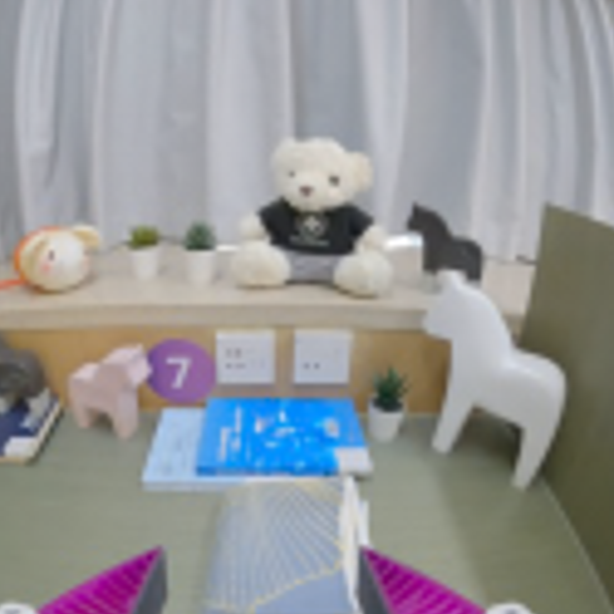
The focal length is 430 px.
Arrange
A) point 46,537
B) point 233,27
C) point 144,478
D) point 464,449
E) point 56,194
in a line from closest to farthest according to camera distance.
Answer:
point 46,537
point 144,478
point 464,449
point 233,27
point 56,194

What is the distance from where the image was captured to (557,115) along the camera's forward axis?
1015 millimetres

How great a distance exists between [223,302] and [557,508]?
59.4cm

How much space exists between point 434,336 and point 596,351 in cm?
27.3

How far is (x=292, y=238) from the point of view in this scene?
0.687 meters

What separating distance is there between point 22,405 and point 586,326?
90.2 centimetres

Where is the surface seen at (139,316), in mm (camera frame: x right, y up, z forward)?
(-254, -9, 626)

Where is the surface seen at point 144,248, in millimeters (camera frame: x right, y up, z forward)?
(-281, 112, 721)

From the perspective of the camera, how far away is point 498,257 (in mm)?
1147

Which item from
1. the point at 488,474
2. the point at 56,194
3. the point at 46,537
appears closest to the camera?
the point at 46,537

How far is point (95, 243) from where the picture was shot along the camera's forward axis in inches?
27.40

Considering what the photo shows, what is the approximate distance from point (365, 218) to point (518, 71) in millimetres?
778

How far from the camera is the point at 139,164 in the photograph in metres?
1.005

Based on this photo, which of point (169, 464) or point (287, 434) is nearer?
point (169, 464)

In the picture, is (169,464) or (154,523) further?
(169,464)

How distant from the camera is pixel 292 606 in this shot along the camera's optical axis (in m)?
0.346

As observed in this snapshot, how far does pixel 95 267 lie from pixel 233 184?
1.202 ft

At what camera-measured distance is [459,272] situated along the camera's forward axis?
707 millimetres

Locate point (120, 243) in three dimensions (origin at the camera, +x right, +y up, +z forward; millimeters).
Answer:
(-467, 178, 1021)

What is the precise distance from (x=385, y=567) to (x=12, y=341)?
72.3 centimetres

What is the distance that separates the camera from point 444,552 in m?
0.441

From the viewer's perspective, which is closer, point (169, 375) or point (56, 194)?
point (169, 375)

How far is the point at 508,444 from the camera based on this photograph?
2.132 feet
